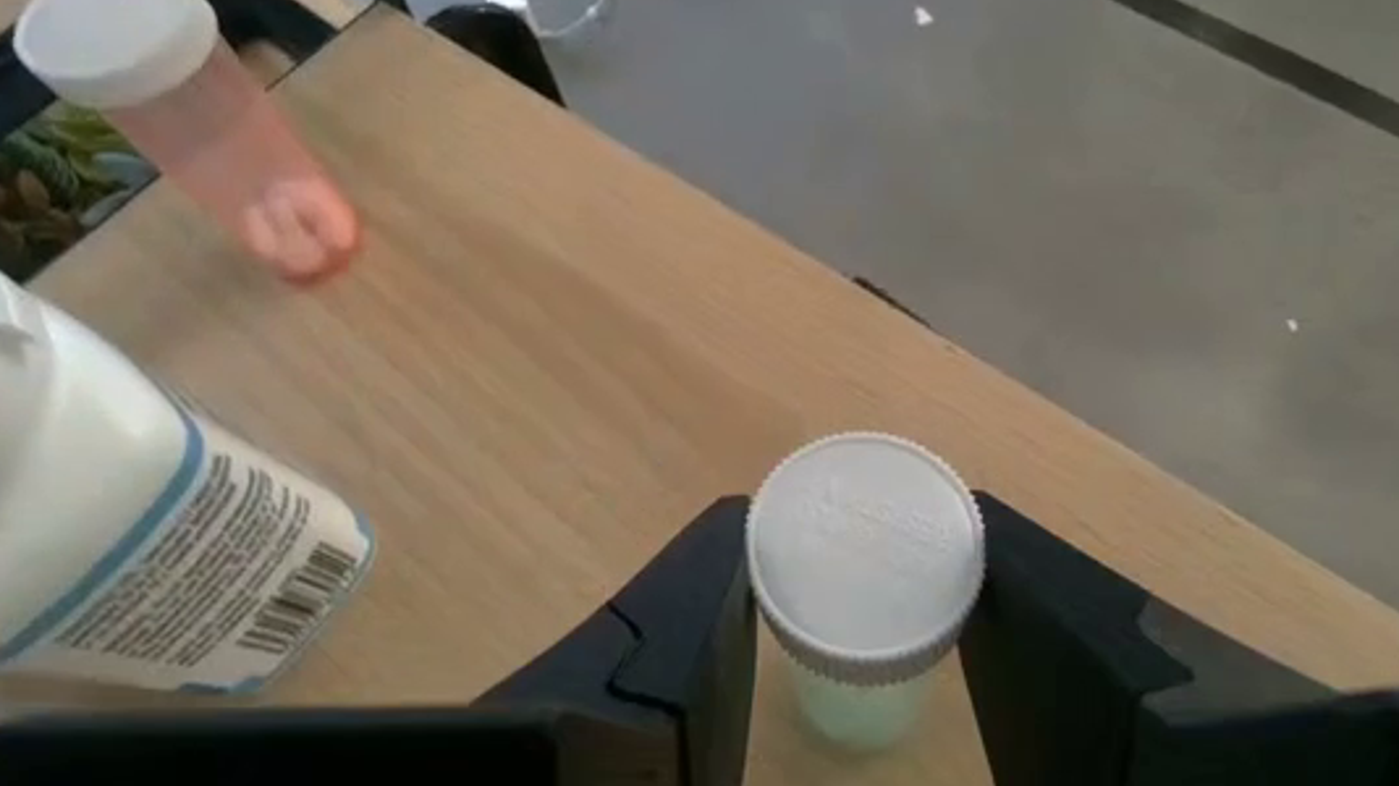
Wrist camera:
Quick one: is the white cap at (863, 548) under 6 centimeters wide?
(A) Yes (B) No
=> A
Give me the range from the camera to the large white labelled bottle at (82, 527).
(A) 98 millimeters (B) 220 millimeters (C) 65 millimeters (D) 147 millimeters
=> A
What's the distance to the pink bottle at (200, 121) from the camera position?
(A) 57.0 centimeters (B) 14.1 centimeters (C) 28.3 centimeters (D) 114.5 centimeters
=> B
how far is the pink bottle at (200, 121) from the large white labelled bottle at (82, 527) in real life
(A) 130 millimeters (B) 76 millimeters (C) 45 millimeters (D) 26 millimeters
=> B
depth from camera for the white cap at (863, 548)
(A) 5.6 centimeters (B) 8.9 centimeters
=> B
